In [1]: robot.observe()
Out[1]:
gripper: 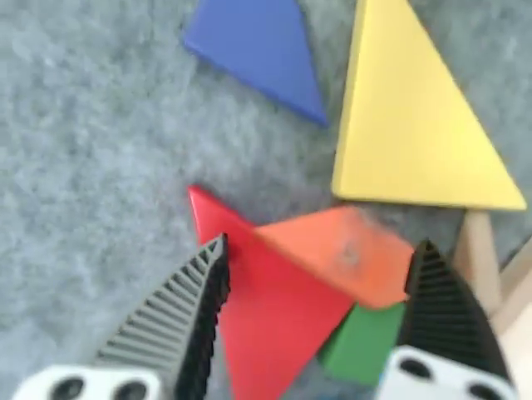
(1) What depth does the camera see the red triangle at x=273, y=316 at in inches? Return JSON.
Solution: {"estimate_in": 5}
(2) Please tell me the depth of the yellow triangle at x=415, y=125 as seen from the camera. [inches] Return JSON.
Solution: {"estimate_in": 5}
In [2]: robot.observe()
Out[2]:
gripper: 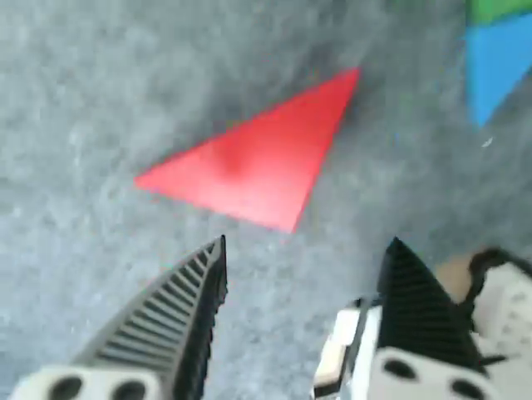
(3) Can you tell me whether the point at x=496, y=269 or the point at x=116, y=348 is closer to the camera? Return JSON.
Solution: {"estimate": "point at x=116, y=348"}
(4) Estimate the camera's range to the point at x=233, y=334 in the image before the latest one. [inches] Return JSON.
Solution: {"estimate_in": 5}
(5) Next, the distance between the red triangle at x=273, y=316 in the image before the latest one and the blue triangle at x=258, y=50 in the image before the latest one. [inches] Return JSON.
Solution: {"estimate_in": 3}
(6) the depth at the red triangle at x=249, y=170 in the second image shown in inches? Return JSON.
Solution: {"estimate_in": 6}
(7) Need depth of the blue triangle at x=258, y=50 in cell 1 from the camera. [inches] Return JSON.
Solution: {"estimate_in": 4}
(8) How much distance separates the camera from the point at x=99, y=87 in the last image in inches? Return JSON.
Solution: {"estimate_in": 6}
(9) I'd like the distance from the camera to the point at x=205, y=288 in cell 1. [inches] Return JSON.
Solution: {"estimate_in": 4}
